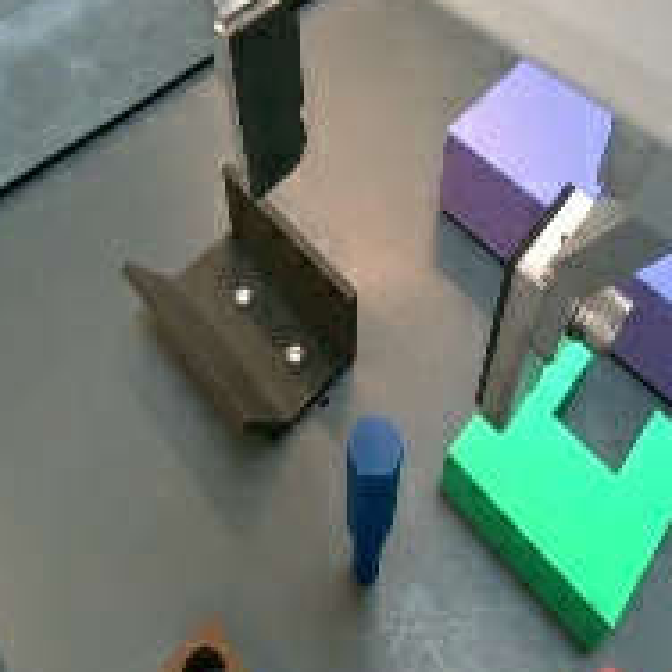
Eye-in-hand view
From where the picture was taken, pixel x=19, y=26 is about 438 mm away.
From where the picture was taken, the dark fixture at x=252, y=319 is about 366 mm away.
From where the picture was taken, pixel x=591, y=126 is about 382 mm away.
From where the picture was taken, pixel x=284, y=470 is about 322 mm away.
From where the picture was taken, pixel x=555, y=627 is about 277 mm away.
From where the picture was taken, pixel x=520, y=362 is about 121 mm away.
